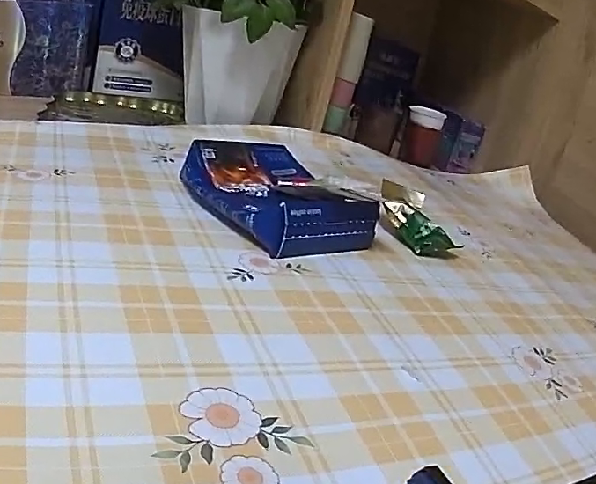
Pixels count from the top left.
### Okay, the blue box at (276,204) versus the plaid tablecloth at (53,330): which one's closer to the camera?
plaid tablecloth

### Okay, the point at (194,45) versus the green wrapper at (418,231): which one's closer to the camera?
green wrapper at (418,231)

### Okay, the point at (98,77) versus the point at (499,370): which one's closer to the camera?
point at (499,370)

### Okay, the point at (370,213) versus the point at (216,74): which one's closer to the camera?
point at (370,213)

### Okay, the point at (568,255) versus the point at (391,78): which one's closer to the camera?
point at (568,255)

